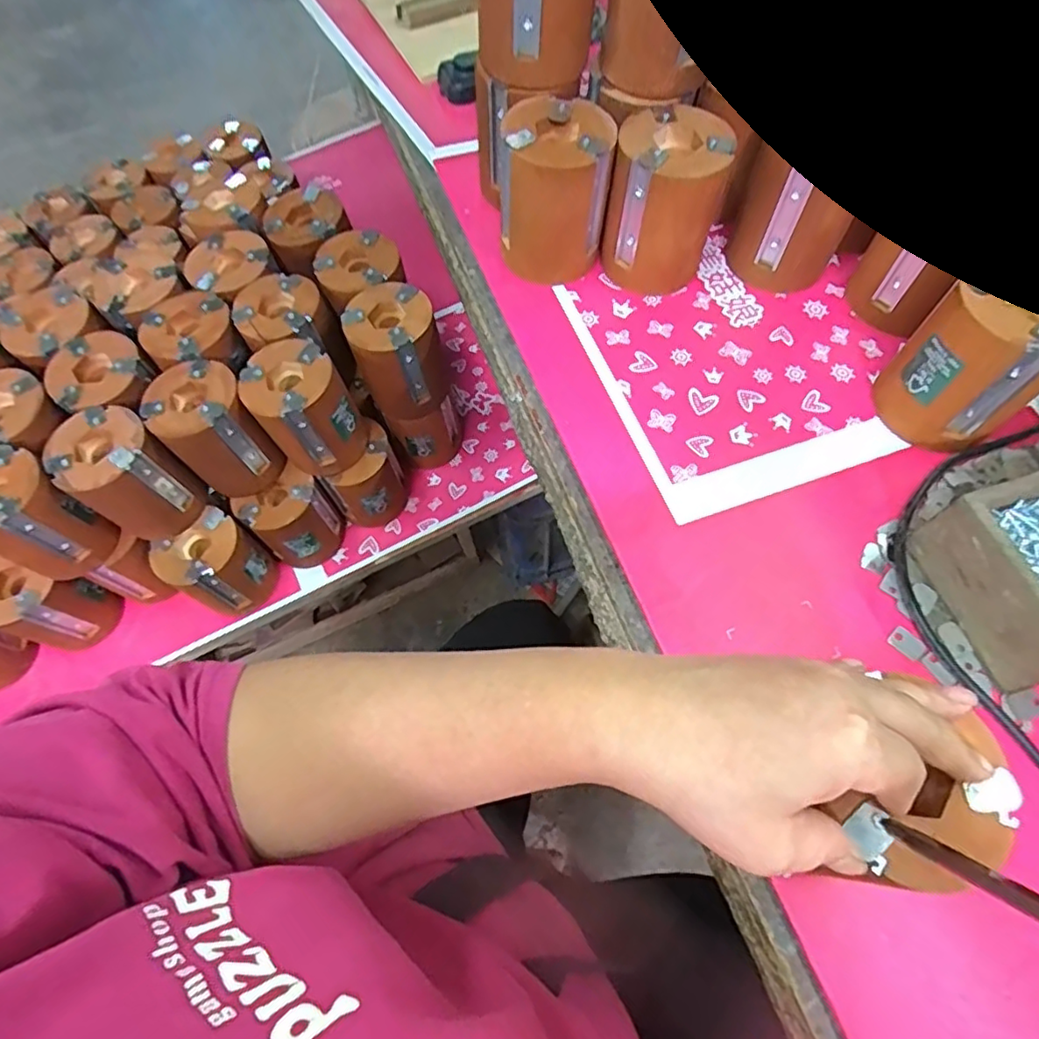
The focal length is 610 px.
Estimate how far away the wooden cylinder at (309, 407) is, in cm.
54.3
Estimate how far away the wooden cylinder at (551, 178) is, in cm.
45.1
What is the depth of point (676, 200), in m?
0.41
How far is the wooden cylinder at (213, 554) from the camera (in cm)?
59.2
